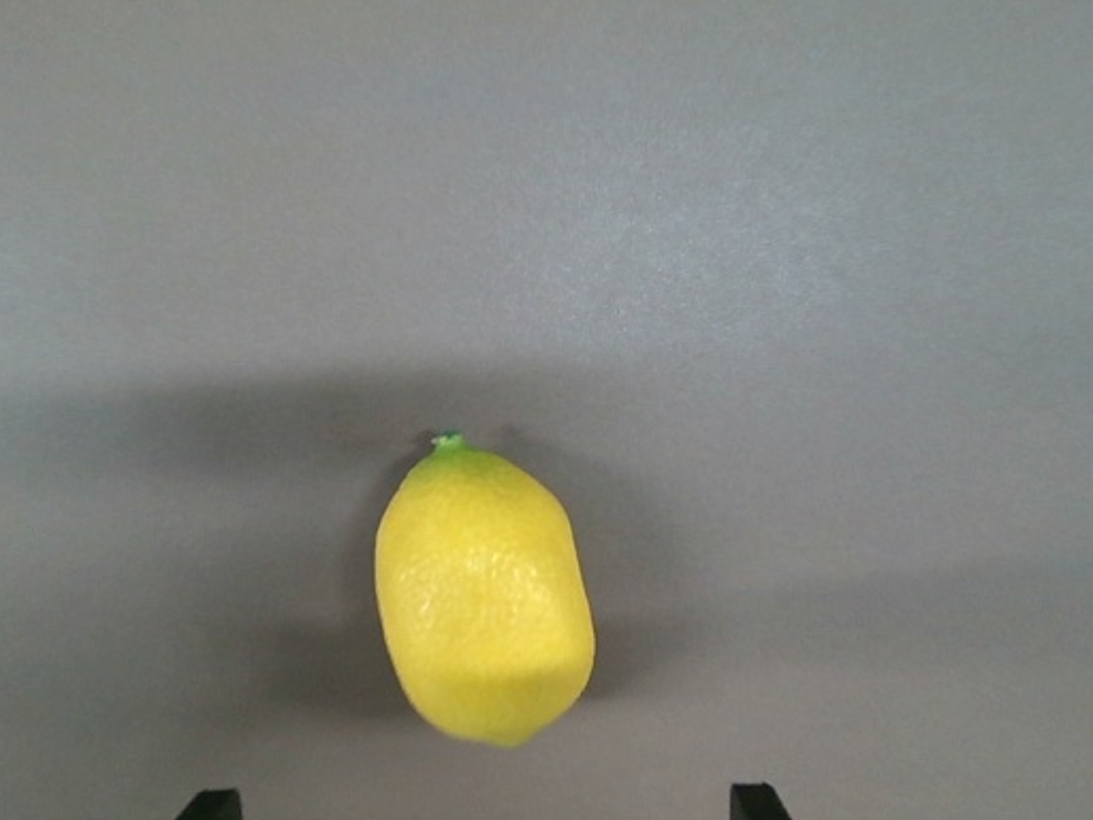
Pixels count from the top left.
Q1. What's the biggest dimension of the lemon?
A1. Roughly 9.4 cm.

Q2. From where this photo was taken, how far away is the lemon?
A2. Roughly 21.7 cm.

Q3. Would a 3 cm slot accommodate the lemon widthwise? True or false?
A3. False.

